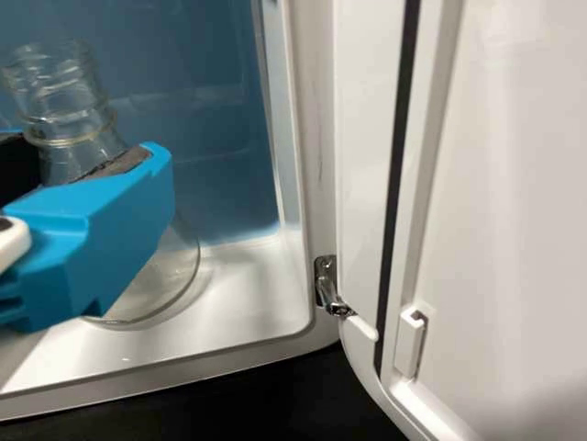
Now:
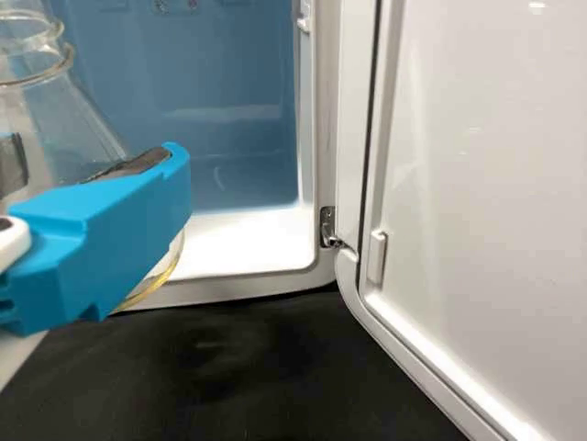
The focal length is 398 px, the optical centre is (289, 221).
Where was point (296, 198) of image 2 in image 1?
[275, 219]
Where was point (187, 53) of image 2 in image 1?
[107, 28]
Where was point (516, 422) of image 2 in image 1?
out of view
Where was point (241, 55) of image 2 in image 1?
[183, 26]
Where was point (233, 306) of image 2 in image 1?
[202, 390]
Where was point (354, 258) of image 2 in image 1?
[371, 335]
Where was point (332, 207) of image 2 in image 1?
[332, 256]
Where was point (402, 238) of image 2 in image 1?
[456, 328]
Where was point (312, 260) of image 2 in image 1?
[307, 322]
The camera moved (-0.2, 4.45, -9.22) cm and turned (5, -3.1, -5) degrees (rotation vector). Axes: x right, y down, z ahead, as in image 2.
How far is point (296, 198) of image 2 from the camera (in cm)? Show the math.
Same point in image 1: (275, 219)
Lens distortion: small
Corrected for the turn = (275, 219) rotated by (-5, 3.1, 5) degrees = (295, 253)
Parallax in y = 253 - 198 = 55 px
Pixels from centre = 253 - 221 = 32 px
Depth = (focal length * move down - pixels from centre * move ahead) / parallax = (398 * 4.45 - 32 * (-9.22)) / 55 = (1771.1 - (-295.04)) / 55 = 2066.14 / 55 = 37.6 cm
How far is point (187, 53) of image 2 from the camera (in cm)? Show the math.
Same point in image 1: (107, 28)
Lens distortion: small
Corrected for the turn = (107, 28) rotated by (-5, 3.1, 5) degrees = (154, 60)
Parallax in x = 154 - 187 = -33 px
Pixels from centre = 154 - 289 = -135 px
Depth = (focal length * move right - pixels from centre * move ahead) / parallax = (398 * (-0.2) - (-135) * (-9.22)) / (-33) = (-79.6 - 1244.7) / (-33) = -1324.3 / (-33) = 40.1 cm
